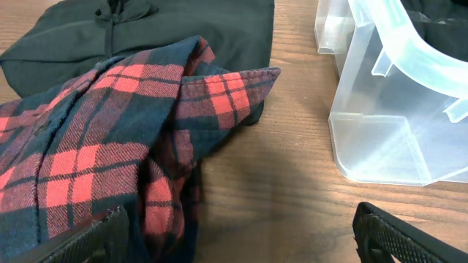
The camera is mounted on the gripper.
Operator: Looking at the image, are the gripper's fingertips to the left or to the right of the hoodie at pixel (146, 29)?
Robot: right
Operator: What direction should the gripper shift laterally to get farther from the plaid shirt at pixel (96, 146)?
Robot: right
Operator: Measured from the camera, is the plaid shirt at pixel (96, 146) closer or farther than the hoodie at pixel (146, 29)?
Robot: closer
